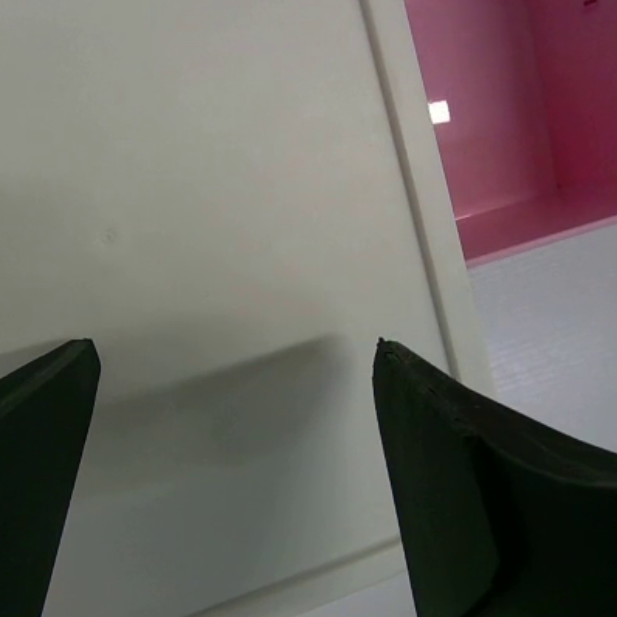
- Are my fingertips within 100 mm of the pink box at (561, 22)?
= No
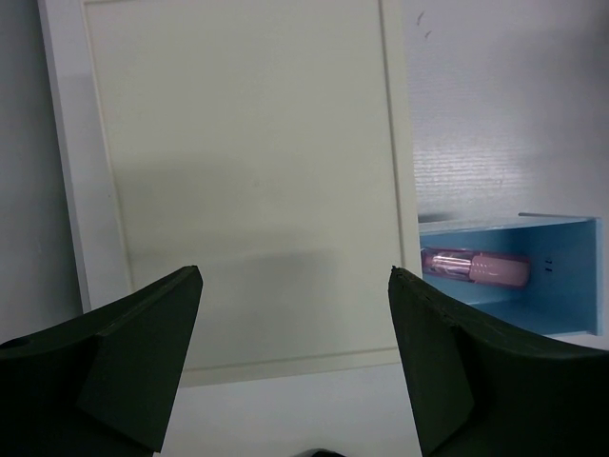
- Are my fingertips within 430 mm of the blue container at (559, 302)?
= Yes
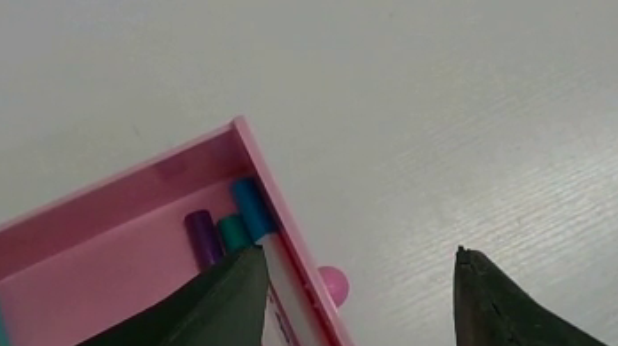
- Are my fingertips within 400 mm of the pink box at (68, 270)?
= Yes
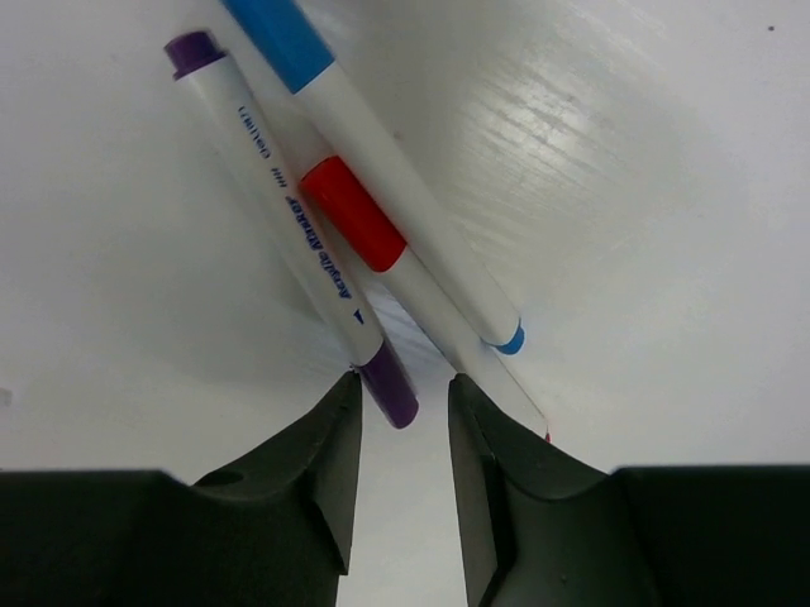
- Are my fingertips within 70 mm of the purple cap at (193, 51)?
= No
